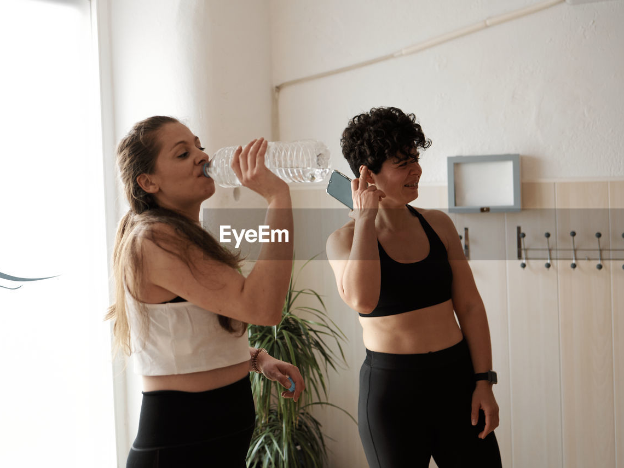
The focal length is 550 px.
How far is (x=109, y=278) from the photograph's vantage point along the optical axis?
2.24 metres

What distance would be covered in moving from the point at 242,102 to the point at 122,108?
1.79ft

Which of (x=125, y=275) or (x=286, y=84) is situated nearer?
(x=125, y=275)

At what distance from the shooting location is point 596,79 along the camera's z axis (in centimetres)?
223

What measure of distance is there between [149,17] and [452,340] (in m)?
1.84

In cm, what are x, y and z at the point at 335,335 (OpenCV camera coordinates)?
(11, 48, 259)

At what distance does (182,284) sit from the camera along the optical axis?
1039 millimetres

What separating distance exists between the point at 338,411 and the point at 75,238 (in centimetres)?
149

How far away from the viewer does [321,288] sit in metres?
2.76

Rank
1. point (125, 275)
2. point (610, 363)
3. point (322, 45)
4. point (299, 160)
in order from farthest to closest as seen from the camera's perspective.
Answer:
1. point (322, 45)
2. point (610, 363)
3. point (299, 160)
4. point (125, 275)

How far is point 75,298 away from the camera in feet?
7.37

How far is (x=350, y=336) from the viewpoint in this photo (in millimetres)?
2691

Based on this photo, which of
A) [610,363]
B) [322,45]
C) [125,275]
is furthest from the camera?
[322,45]

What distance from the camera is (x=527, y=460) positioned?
2399 millimetres

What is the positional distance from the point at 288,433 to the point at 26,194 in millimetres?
1380

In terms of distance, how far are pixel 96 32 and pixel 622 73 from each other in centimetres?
217

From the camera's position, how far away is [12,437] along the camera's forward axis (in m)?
1.99

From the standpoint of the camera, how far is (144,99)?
93.3 inches

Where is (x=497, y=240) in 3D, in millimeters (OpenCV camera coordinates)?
(805, 28, 2394)

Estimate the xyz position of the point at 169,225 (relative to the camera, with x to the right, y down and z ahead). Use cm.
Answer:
(-28, -2, 109)

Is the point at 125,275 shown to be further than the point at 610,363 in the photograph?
No

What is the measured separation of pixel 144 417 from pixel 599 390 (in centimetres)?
194
